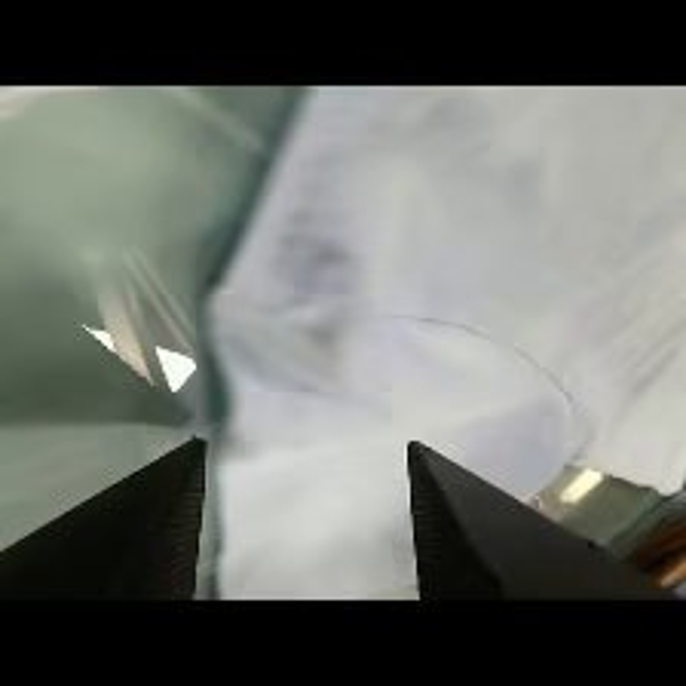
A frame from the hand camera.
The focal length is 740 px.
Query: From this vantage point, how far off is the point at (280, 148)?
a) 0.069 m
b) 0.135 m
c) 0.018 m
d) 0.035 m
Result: b
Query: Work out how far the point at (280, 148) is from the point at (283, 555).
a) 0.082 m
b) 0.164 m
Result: b
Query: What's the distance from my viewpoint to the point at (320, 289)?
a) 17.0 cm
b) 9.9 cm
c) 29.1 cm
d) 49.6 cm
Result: a
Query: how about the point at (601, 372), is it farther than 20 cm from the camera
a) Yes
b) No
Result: a
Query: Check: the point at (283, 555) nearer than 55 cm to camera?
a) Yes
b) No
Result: a
